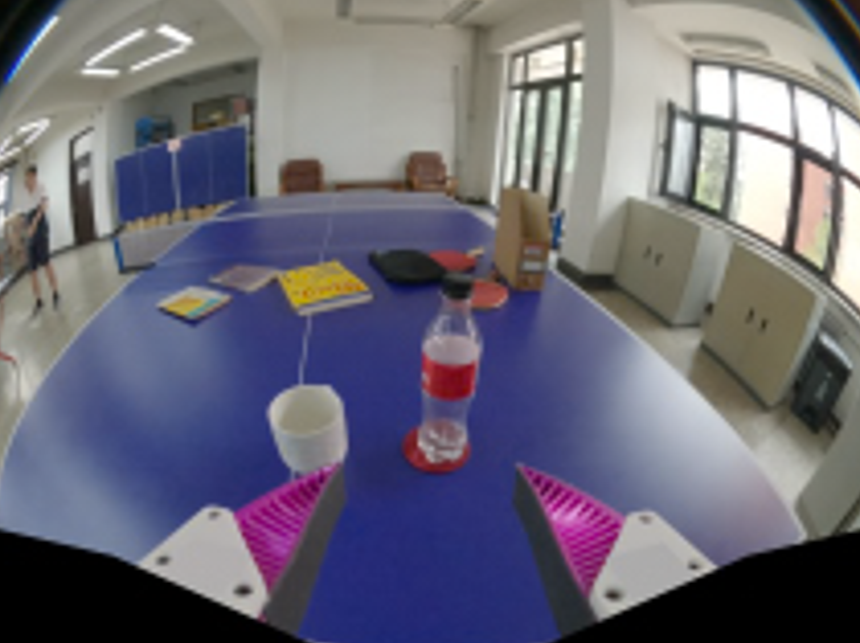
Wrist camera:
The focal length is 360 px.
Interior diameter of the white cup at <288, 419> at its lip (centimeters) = 8.2 centimeters
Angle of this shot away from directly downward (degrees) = 62 deg
